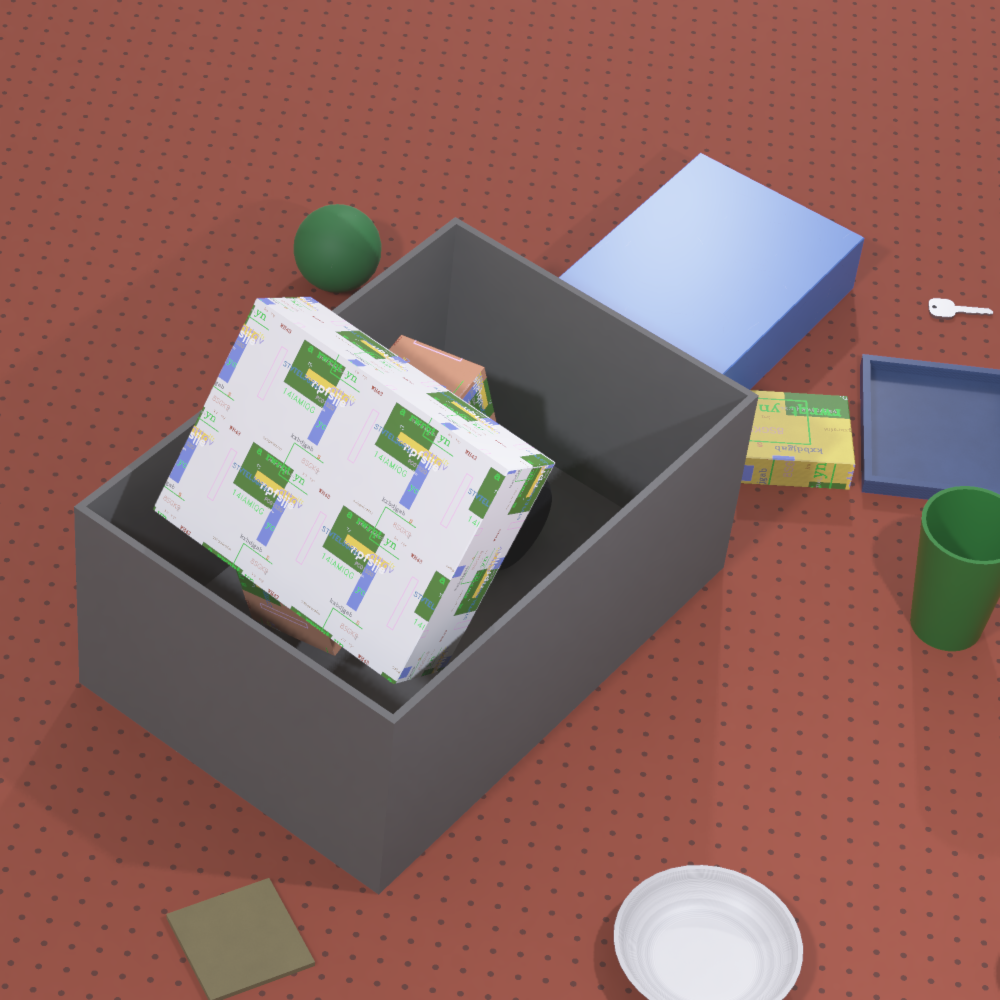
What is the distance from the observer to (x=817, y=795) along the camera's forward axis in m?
1.961

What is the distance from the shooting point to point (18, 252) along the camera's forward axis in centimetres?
226.2

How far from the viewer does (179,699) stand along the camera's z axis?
1901 millimetres

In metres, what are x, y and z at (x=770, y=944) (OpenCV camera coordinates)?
(0.170, 0.279, 1.864)

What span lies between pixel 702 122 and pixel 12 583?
2.439ft

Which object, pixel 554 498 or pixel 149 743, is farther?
pixel 554 498

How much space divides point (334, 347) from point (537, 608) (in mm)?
206

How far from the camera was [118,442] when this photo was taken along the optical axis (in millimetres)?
2131

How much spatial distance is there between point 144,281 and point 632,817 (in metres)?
0.605

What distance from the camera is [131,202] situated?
7.586 feet

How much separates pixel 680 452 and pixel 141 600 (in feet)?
1.337

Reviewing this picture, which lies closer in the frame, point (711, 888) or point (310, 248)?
point (711, 888)

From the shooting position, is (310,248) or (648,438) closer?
(648,438)

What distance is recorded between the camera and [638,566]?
195.4cm

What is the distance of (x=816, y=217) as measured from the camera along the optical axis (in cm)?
228.6

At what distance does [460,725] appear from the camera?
72.48 inches

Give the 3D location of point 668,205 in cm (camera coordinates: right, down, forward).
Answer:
(12.9, -22.6, 228.1)
